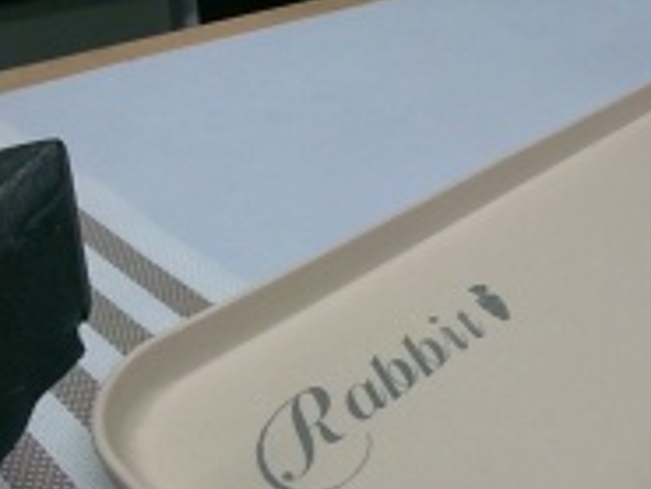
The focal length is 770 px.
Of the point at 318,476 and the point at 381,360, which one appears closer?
the point at 318,476

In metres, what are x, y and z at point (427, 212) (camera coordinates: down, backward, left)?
(-0.012, -0.286, -0.039)

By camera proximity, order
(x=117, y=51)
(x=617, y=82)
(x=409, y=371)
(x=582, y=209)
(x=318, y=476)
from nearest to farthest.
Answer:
(x=318, y=476), (x=409, y=371), (x=582, y=209), (x=617, y=82), (x=117, y=51)

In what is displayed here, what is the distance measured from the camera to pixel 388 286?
10.25 inches

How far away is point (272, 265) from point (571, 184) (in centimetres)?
13.4

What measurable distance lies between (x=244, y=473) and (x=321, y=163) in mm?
183

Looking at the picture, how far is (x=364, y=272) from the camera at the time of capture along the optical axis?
26.6 centimetres

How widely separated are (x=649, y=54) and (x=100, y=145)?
0.342 metres

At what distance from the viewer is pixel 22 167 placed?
3.31 inches

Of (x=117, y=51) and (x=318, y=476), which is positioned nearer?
(x=318, y=476)

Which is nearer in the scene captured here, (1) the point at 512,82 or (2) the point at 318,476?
(2) the point at 318,476

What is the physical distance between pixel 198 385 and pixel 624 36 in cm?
42.0

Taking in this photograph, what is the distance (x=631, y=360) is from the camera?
22.5 centimetres

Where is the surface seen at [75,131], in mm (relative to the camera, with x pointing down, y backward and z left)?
(-56, -388, 122)

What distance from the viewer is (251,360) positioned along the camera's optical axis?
9.13 inches

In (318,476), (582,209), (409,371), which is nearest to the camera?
(318,476)

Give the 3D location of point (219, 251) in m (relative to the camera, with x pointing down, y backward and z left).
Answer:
(0.002, -0.290, 0.038)

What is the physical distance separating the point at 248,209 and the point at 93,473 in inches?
5.46

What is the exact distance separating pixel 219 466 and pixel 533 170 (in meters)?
0.192

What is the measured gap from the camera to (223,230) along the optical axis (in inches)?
11.93

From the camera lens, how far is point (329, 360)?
0.231 metres

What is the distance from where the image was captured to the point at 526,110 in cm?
40.0

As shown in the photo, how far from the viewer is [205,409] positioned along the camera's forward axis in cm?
21.5
